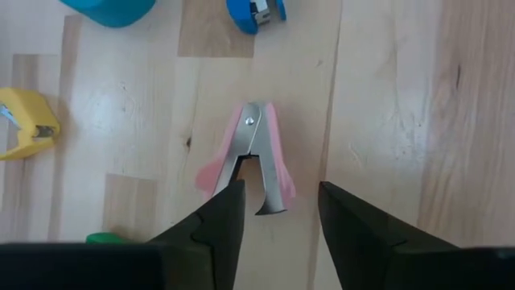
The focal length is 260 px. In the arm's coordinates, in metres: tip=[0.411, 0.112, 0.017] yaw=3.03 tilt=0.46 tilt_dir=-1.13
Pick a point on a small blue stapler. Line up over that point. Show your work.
Small blue stapler: at (249, 11)
Where the gripper would land: (285, 188)
Error right in the picture ≈ -0.018 m
Error up in the picture ≈ 0.083 m
Picture right, in the arm's axes = (cos(yaw), sin(yaw)) = (cos(3.03), sin(3.03)) = (-0.994, 0.111)
Picture up, in the arm's axes = (-sin(yaw), cos(yaw)) = (-0.111, -0.994)
Move = error right × picture right + error up × picture up = -0.018 × (-0.994, 0.111) + 0.083 × (-0.111, -0.994) = (0.009, -0.085) m
New position = tip + move = (0.411, 0.112) + (0.009, -0.085) = (0.420, 0.027) m
Length of the move = √(0.009² + (-0.085)²) = 0.085 m
Already lined up (within 0.02 m)? 0.085 ≥ 0.02, so no
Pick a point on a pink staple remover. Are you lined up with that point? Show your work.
Pink staple remover: at (251, 137)
Where the gripper would land: (285, 188)
Error right in the picture ≈ -0.017 m
Error up in the picture ≈ 0.023 m
Picture right, in the arm's axes = (cos(yaw), sin(yaw)) = (cos(3.03), sin(3.03)) = (-0.994, 0.111)
Picture up, in the arm's axes = (-sin(yaw), cos(yaw)) = (-0.111, -0.994)
Move = error right × picture right + error up × picture up = -0.017 × (-0.994, 0.111) + 0.023 × (-0.111, -0.994) = (0.014, -0.025) m
New position = tip + move = (0.411, 0.112) + (0.014, -0.025) = (0.425, 0.087) m
Length of the move = √(0.014² + (-0.025)²) = 0.029 m
Lined up (within 0.02 m)? 0.029 ≥ 0.02, so no
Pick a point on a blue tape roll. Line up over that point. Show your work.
Blue tape roll: at (115, 13)
Where the gripper would land: (285, 188)
Error right in the picture ≈ -0.098 m
Error up in the picture ≈ 0.094 m
Picture right, in the arm's axes = (cos(yaw), sin(yaw)) = (cos(3.03), sin(3.03)) = (-0.994, 0.111)
Picture up, in the arm's axes = (-sin(yaw), cos(yaw)) = (-0.111, -0.994)
Move = error right × picture right + error up × picture up = -0.098 × (-0.994, 0.111) + 0.094 × (-0.111, -0.994) = (0.087, -0.104) m
New position = tip + move = (0.411, 0.112) + (0.087, -0.104) = (0.498, 0.008) m
Length of the move = √(0.087² + (-0.104)²) = 0.136 m
Already lined up (within 0.02 m)? 0.136 ≥ 0.02, so no
